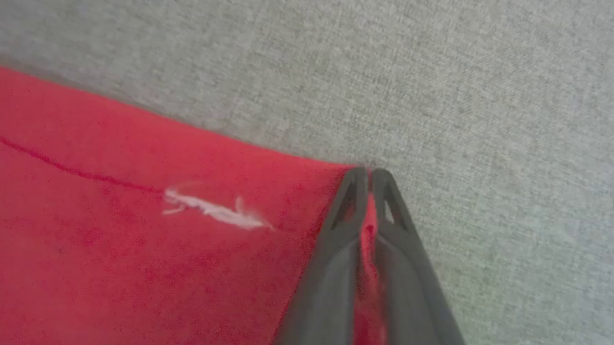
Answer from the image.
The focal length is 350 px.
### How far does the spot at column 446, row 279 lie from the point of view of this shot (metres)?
0.104

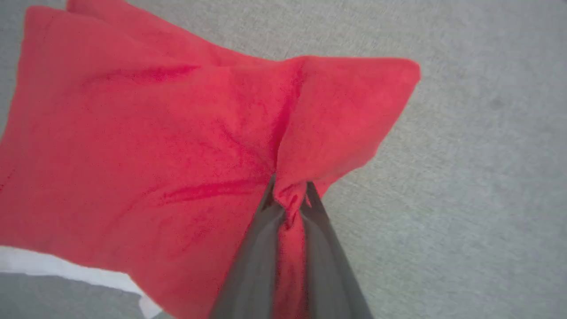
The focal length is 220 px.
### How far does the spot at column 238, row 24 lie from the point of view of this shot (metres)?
0.156

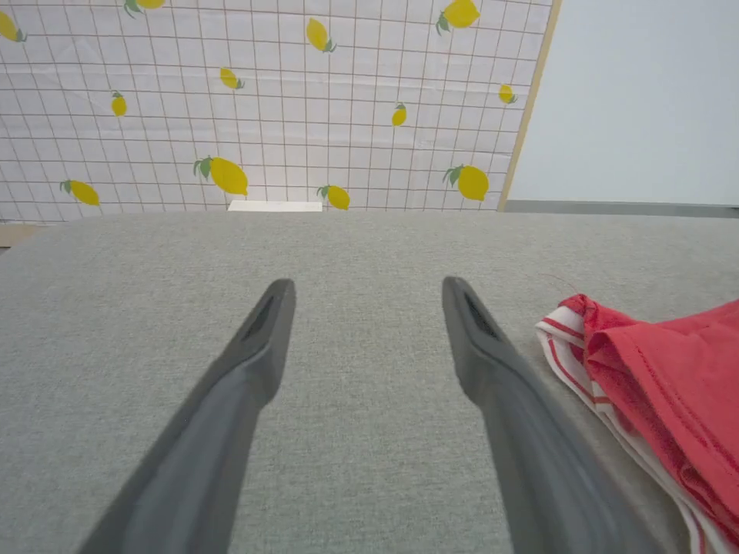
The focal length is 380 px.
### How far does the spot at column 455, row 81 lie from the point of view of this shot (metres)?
0.789

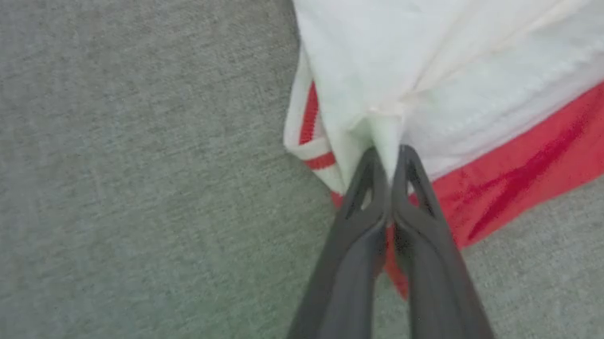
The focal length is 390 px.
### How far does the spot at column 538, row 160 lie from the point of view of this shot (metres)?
0.100

